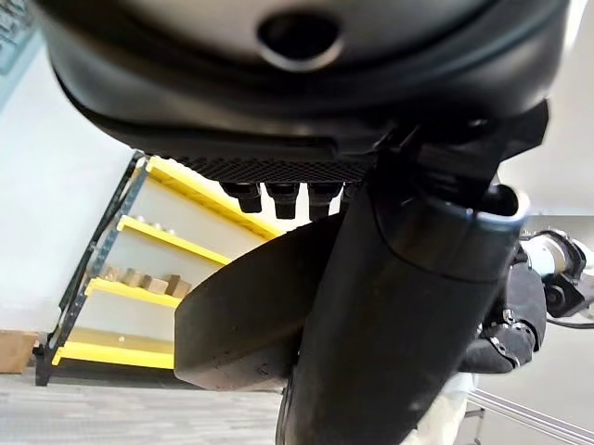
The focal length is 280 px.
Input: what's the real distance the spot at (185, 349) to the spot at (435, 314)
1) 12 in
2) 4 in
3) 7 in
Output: 2
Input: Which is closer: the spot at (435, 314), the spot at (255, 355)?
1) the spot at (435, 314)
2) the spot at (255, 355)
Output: 1
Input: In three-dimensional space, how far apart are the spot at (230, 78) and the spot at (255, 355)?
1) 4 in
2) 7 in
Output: 1
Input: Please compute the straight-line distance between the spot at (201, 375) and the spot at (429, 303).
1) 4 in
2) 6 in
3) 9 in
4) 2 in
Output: 1
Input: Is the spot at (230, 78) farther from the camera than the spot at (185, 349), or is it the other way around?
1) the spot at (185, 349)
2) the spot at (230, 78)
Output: 1
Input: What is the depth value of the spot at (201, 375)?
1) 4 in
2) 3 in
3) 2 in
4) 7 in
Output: 1
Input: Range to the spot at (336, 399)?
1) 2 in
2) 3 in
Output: 2
